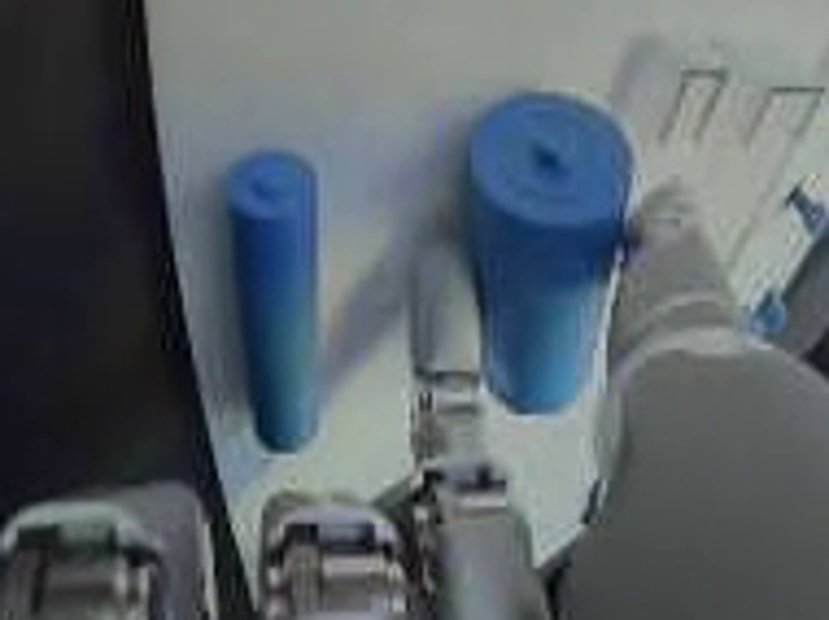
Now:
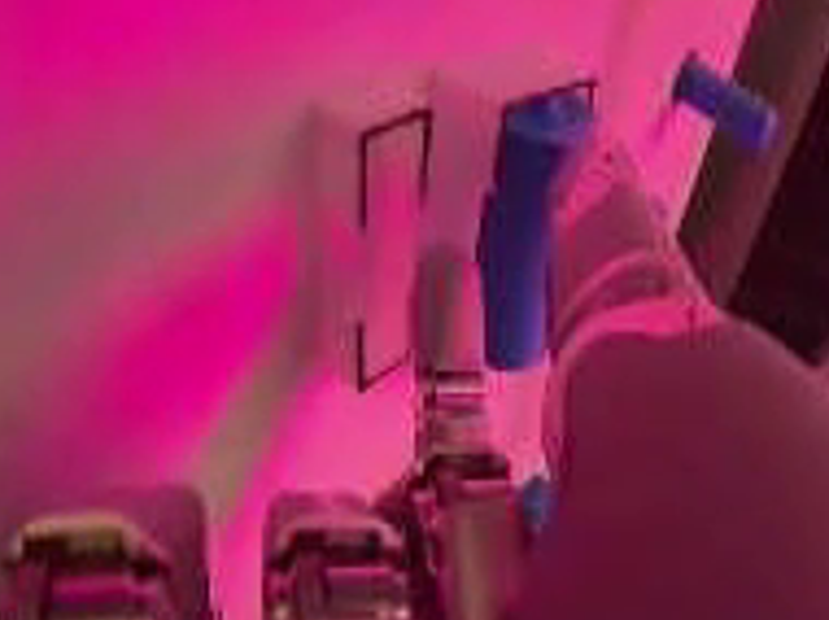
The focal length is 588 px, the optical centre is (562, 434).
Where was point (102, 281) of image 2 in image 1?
[481, 95]
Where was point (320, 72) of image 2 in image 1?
[652, 9]
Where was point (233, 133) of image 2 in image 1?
[593, 28]
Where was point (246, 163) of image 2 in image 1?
[591, 55]
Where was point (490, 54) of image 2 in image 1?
[747, 42]
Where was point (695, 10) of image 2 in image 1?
out of view
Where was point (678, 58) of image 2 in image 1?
out of view
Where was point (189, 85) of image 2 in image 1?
out of view
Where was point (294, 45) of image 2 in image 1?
out of view
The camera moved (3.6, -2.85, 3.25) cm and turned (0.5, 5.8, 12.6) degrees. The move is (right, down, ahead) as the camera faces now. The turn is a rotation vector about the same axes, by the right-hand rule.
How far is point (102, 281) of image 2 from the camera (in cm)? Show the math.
In image 1: (481, 95)
Lens distortion: too large to triangulate
Depth by eye ~ 7.8 cm
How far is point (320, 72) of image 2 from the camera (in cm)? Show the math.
In image 1: (652, 9)
Lens distortion: too large to triangulate
Depth by eye ~ 9.7 cm
